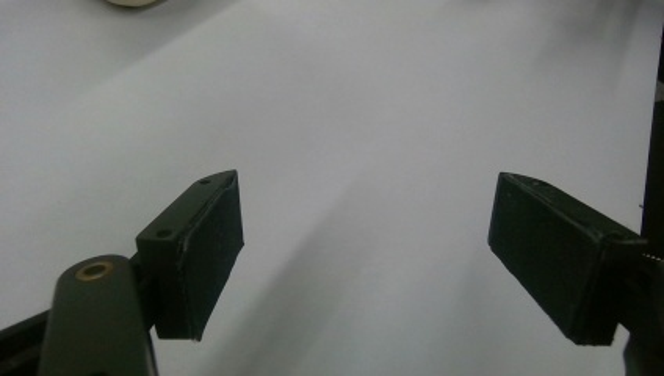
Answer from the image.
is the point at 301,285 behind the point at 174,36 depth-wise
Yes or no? No.
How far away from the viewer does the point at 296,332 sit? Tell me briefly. Depth: 13.3 cm.
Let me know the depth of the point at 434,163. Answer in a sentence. That's 18.5 cm.
